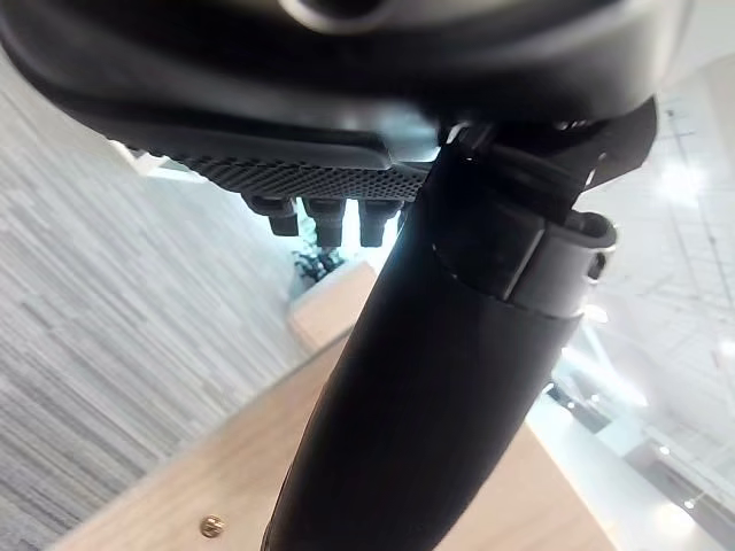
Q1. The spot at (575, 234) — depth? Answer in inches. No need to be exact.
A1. 2 inches.

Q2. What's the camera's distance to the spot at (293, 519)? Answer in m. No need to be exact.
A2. 0.06 metres.

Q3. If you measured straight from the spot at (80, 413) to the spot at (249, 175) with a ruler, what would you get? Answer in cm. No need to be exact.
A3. 119 centimetres.

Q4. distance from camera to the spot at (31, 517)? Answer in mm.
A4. 667 millimetres.

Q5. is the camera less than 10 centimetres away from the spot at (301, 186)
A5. Yes.

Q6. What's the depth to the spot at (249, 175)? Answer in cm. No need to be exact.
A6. 7 centimetres.

